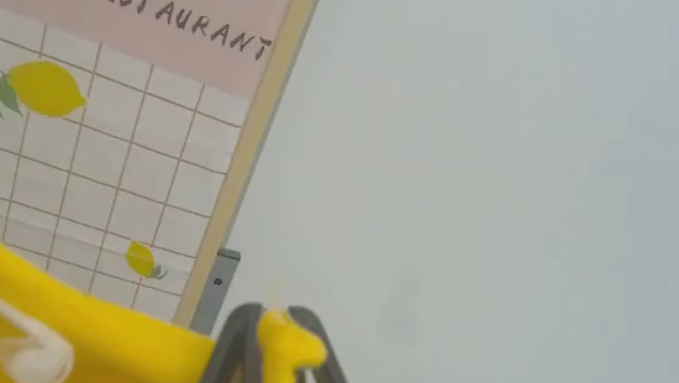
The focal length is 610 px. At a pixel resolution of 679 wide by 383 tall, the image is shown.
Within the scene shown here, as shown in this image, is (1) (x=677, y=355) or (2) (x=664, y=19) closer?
(2) (x=664, y=19)

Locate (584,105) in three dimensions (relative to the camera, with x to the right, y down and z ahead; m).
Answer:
(0.312, -0.106, 0.850)

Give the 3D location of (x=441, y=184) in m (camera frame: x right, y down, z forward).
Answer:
(0.135, -0.006, 0.853)

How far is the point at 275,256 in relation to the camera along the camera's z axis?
85.1 cm

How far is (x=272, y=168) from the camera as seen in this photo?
799 mm

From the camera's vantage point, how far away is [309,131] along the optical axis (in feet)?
2.607

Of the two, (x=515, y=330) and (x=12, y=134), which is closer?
(x=12, y=134)

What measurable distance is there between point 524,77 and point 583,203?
0.684ft

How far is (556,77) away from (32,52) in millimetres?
619

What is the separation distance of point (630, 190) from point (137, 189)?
675 millimetres

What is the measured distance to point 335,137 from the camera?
80.4cm

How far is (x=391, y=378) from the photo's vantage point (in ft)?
3.157

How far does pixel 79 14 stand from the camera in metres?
0.541

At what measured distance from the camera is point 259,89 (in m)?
0.595

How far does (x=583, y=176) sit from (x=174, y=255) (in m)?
0.570

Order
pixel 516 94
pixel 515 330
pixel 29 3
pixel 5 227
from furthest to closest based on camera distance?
pixel 515 330
pixel 516 94
pixel 5 227
pixel 29 3

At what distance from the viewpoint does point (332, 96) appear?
2.572 ft
